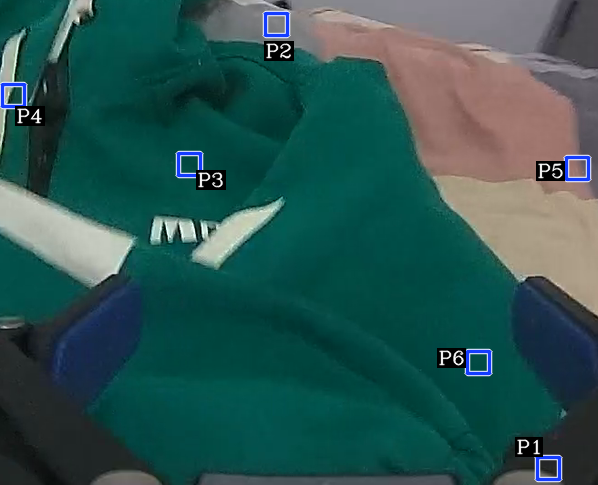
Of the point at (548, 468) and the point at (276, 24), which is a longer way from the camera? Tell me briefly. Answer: The point at (276, 24) is further away.
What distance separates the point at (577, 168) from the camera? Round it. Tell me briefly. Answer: Approximately 55 centimetres.
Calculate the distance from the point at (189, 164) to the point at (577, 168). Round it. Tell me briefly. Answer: approx 33 centimetres
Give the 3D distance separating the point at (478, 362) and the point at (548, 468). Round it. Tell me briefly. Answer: That's roughly 28 centimetres.
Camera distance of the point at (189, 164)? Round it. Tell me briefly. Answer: 44 centimetres, roughly.
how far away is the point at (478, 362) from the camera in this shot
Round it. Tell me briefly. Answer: The depth is 34 centimetres.
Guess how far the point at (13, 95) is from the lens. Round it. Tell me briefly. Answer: I'd say 42 centimetres.
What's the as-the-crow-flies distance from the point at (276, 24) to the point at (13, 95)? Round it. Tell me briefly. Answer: The distance is about 23 centimetres.
